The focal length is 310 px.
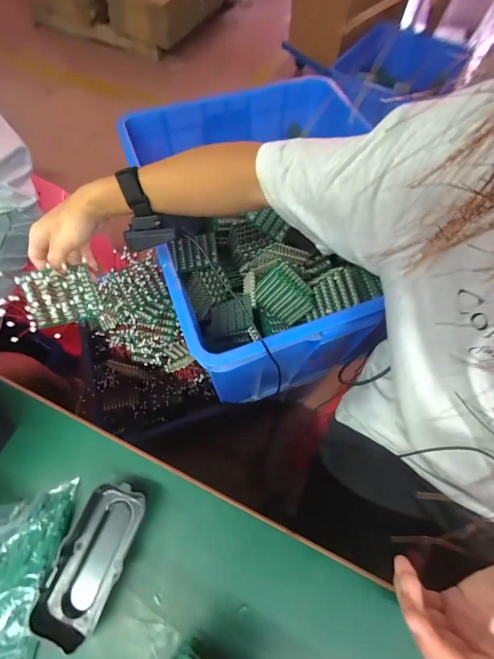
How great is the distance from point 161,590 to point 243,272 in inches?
22.38

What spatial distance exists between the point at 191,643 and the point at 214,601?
1.21 inches

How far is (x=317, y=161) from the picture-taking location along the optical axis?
0.989ft

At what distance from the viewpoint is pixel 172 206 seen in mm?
392

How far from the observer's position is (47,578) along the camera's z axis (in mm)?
253

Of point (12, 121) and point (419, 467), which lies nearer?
point (419, 467)

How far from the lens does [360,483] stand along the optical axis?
472 mm

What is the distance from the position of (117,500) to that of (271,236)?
54.9 centimetres

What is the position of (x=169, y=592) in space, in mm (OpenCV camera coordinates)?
(-66, 224, 263)

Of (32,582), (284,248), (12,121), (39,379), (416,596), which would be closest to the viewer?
(416,596)

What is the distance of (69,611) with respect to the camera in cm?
25.0

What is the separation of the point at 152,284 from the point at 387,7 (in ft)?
8.358

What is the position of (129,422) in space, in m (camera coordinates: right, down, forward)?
(-0.271, 0.214, 0.712)

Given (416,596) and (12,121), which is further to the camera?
(12,121)

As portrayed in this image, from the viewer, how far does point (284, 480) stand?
88.0cm

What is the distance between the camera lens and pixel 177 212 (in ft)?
1.312

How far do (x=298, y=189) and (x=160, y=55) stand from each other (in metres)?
2.429

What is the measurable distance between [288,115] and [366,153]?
0.619 m

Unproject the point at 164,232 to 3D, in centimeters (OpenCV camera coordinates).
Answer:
(-10.4, -12.3, 39.1)

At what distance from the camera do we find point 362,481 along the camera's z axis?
1.547 feet

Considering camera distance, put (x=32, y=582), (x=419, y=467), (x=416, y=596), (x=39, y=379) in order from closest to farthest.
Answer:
1. (x=416, y=596)
2. (x=32, y=582)
3. (x=419, y=467)
4. (x=39, y=379)

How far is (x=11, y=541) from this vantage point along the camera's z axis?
0.256 metres

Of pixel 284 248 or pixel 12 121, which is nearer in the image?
pixel 284 248
